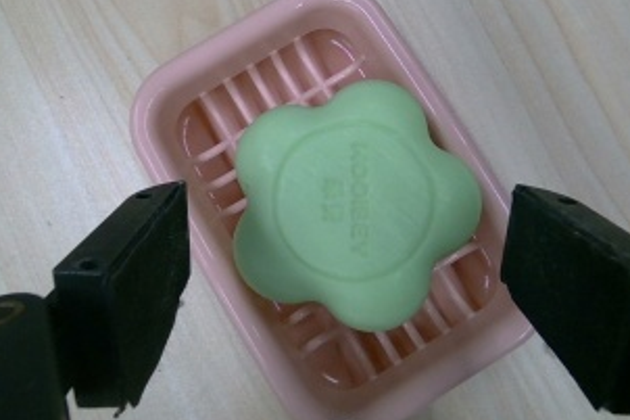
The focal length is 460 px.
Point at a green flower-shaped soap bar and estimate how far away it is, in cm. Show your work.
Pixel: (361, 212)
Opposite edges: (274, 298), (416, 105)
Span in the image = √((416 - 274)² + (298 - 105)²) = 240 px
Physical span ≈ 6.0 cm
Distance from the camera = focal length · physical span / span in the image = 460 · 6.0 / 240 = 11.5 cm
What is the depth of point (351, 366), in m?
0.139
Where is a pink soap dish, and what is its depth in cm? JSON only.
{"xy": [320, 42], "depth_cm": 15.5}
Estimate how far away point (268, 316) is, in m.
0.129
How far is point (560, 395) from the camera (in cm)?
15.5
